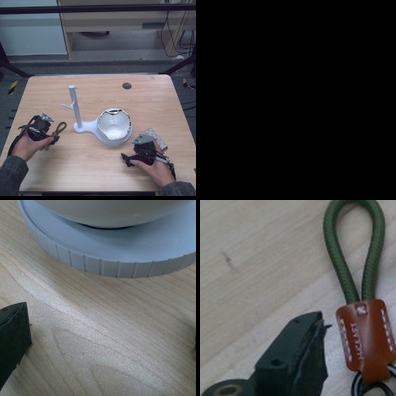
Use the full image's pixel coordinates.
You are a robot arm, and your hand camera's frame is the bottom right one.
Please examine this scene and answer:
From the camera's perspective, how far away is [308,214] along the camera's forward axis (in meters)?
0.177

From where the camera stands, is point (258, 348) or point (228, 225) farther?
point (228, 225)

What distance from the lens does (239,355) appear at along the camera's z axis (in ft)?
0.550

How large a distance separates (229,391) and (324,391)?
0.087 meters

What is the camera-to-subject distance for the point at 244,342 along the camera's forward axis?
0.553 ft

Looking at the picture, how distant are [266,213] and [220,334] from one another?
0.240ft

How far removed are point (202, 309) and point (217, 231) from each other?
0.152 ft

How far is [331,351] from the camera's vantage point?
15.4 cm

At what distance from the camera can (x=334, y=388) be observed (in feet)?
0.488

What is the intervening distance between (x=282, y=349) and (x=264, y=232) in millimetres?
115

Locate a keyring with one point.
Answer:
[364,357]

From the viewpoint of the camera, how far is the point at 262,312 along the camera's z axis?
170mm

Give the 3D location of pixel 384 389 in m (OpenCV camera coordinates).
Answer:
(0.041, 0.045, 0.139)

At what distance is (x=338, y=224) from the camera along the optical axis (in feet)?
0.558

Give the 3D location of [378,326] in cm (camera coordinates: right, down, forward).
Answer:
(3.9, 1.4, 14.0)

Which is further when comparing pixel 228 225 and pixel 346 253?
pixel 228 225

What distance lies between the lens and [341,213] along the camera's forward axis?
17.1cm
